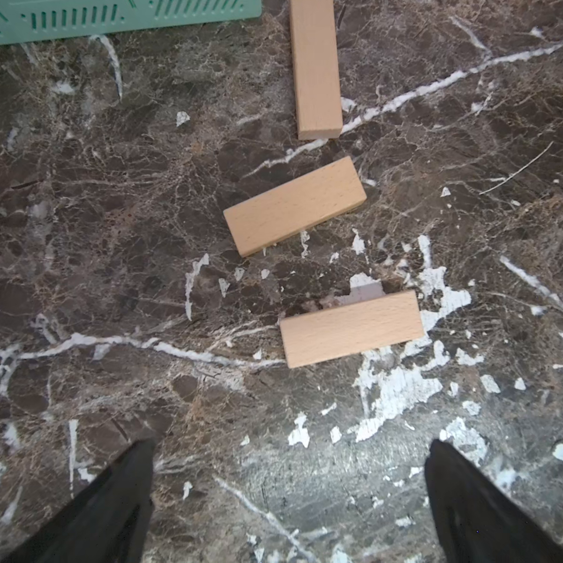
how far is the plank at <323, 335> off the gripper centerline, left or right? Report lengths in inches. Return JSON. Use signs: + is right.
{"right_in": 0.8}
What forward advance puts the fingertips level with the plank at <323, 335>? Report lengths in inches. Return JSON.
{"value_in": 3.9}
